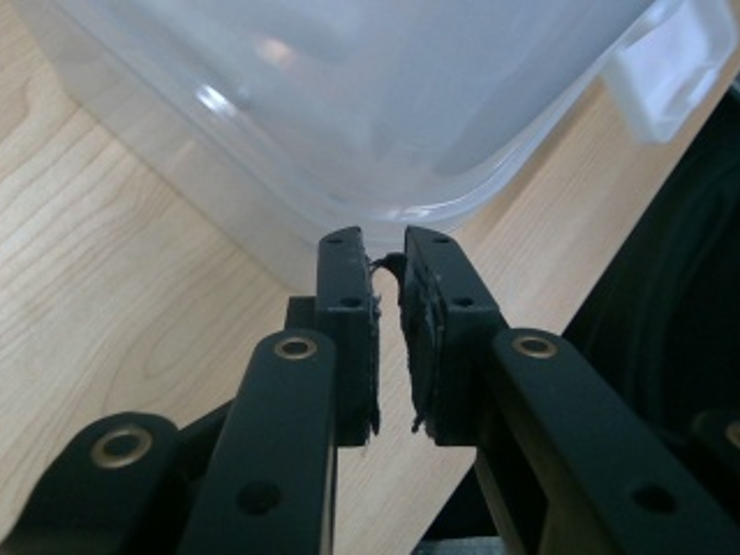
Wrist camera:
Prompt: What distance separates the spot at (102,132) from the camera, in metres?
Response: 0.215 m.

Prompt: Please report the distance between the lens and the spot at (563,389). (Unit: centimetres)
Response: 6.7 cm.

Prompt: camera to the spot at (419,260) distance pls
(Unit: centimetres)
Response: 10.6 cm.

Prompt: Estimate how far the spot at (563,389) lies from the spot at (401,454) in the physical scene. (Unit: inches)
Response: 6.2 in.

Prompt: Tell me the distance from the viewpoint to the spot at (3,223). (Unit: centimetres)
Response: 19.8 cm.

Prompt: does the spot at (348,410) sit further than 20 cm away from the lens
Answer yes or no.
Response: No.

